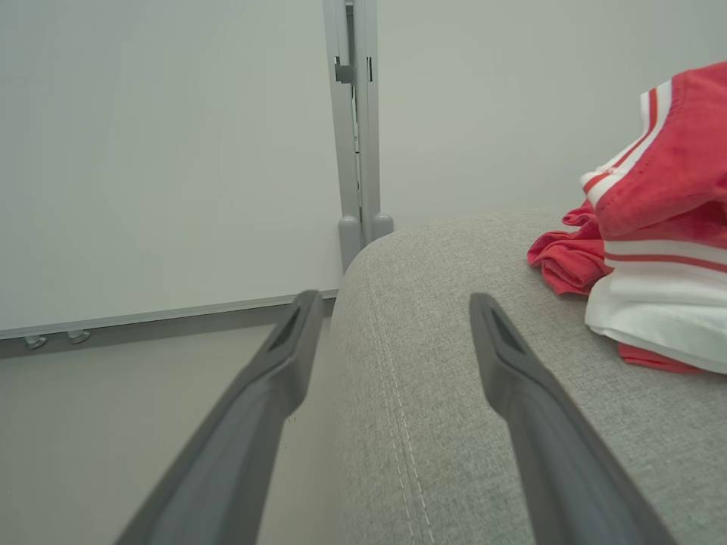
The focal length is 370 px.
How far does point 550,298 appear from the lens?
0.224m

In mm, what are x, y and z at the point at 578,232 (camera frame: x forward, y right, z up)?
(233, 139, 26)

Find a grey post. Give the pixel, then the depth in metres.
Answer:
(368,132), 0.645 metres

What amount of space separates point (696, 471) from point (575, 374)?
5.7 centimetres

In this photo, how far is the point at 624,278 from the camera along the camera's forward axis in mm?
171

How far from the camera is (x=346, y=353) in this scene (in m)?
0.286

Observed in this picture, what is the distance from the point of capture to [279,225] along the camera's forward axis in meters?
0.703

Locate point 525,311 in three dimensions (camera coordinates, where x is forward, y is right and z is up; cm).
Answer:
(21.9, 9.7, -2.4)

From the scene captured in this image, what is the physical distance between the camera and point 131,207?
65.1cm

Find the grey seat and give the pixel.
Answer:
(503, 454)

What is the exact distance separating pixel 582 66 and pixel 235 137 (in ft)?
2.031

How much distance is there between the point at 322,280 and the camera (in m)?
0.769

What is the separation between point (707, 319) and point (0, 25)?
82.9cm

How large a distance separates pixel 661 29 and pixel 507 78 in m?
0.300

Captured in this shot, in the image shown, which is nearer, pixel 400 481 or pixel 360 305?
pixel 400 481

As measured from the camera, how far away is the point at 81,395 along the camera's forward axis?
26.30 inches

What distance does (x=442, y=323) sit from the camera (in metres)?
0.231

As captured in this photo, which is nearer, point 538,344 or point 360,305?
point 538,344
